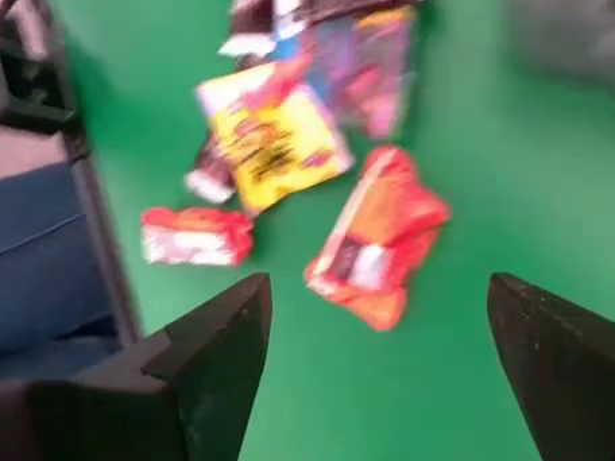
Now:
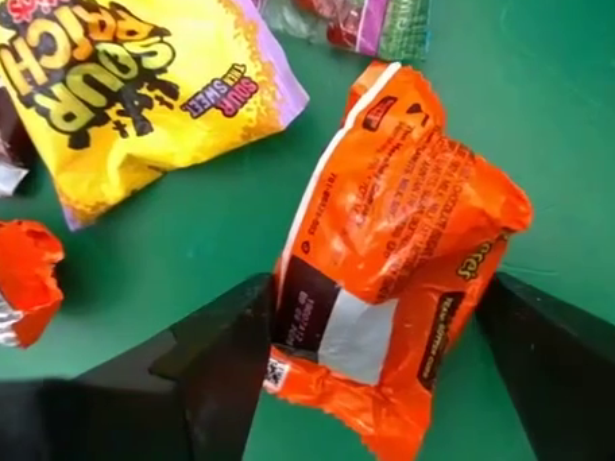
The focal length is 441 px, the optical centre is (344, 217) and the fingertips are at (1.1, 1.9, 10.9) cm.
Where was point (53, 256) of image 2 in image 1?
[248, 227]
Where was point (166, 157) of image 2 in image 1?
[292, 185]
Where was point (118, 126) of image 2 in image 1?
[273, 172]
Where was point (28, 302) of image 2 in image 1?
[238, 246]
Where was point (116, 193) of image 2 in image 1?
[271, 200]
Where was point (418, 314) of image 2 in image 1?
[401, 256]
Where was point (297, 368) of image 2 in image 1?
[339, 288]
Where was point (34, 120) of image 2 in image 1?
[243, 172]
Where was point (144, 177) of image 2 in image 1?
[282, 194]
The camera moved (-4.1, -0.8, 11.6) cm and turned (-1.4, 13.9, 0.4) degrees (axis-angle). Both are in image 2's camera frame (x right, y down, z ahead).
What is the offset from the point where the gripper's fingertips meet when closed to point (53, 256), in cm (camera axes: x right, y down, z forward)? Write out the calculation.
Same point in image 1: (248, 227)
Lens distortion: small
Without the rotation = (248, 227) rotated by (1.4, -13.9, -0.4) degrees = (127, 218)
Disparity in x = 127 - 53 = 74 px
Pixels from centre = 127 - 344 = -217 px
Depth = (focal length * move right - pixels from centre * move ahead) / disparity = (441 * (-4.1) - (-217) * 11.6) / 74 = (-1808.1 - (-2517.2)) / 74 = 709.1 / 74 = 9.6 cm
Right of the camera = (x - centre x) * depth / focal length = (53 - 344) * 9.6 / 441 = -6.3 cm
Down from the camera = (y - centre y) * depth / focal length = (256 - 217) * 9.6 / 441 = 0.8 cm
Offset = (right, down, depth) - fingertips = (-6.3, 0.8, 9.6) - (1.1, 1.9, 10.9) = (-7.4, -1.1, -1.3) cm
Would the fingertips close on that exact spot? no
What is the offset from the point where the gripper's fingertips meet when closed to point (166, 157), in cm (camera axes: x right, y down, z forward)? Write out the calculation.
Same point in image 1: (292, 185)
Lens distortion: small
Without the rotation = (292, 185) rotated by (1.4, -13.9, -0.4) degrees = (177, 173)
Disparity in y = 173 - 157 = 16 px
Pixels from centre = 173 - 217 = -44 px
Depth = (focal length * move down - pixels from centre * move ahead) / disparity = (441 * (-0.8) - (-44) * 11.6) / 16 = (-352.8 - (-510.4)) / 16 = 157.6 / 16 = 9.8 cm
Right of the camera = (x - centre x) * depth / focal length = (166 - 344) * 9.8 / 441 = -4.0 cm
Down from the camera = (y - centre y) * depth / focal length = (157 - 217) * 9.8 / 441 = -1.3 cm
Offset = (right, down, depth) - fingertips = (-4.0, -1.3, 9.8) - (1.1, 1.9, 10.9) = (-5.1, -3.2, -1.1) cm
Would the fingertips close on that exact spot? no
